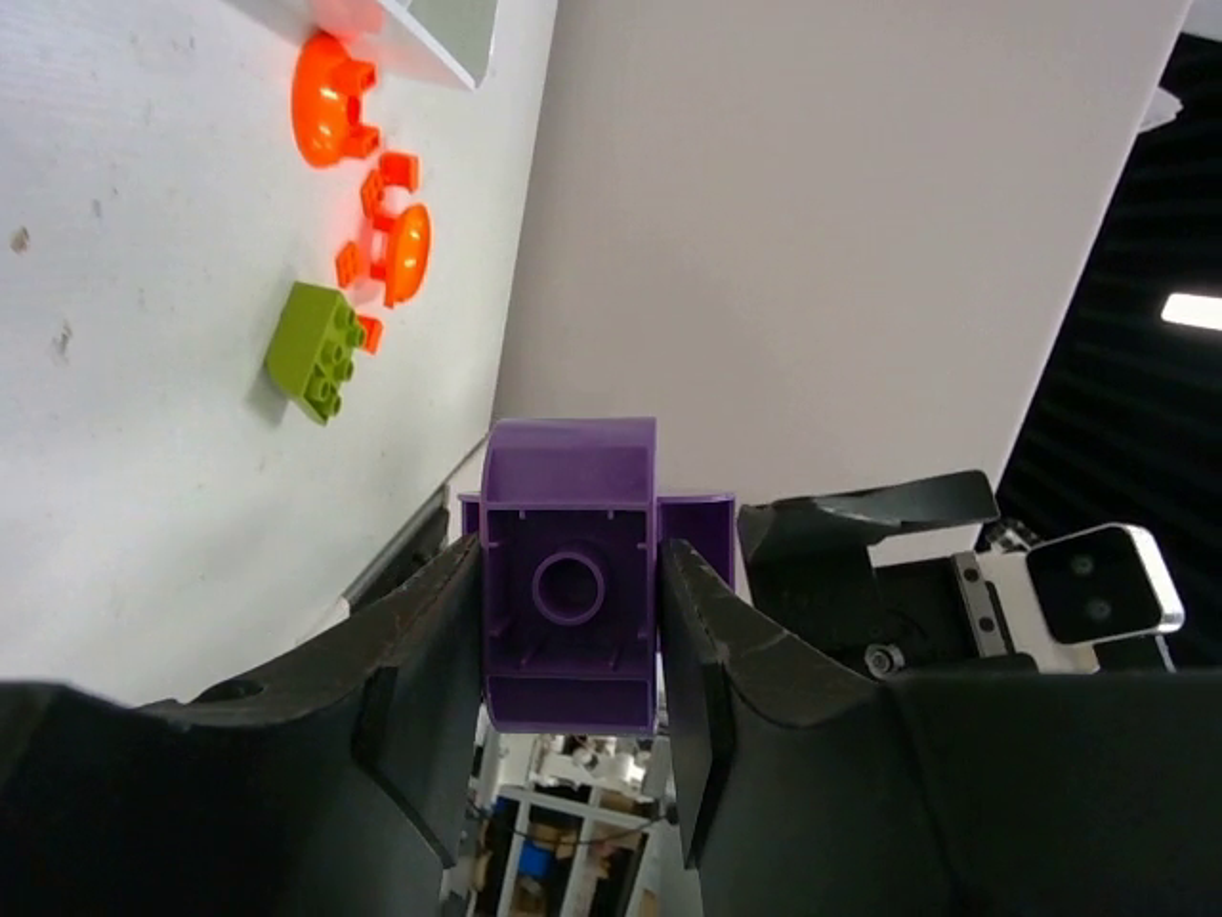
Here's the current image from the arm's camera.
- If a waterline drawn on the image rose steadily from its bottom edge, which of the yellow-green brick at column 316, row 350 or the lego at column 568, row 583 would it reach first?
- the lego
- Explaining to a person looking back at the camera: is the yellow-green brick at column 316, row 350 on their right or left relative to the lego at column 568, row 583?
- right
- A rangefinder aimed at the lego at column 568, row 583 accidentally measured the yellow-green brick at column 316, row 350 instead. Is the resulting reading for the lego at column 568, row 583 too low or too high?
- too high
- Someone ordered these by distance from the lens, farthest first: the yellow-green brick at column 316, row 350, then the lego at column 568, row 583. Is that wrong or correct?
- correct
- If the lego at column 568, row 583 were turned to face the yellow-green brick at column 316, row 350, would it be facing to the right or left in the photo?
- left
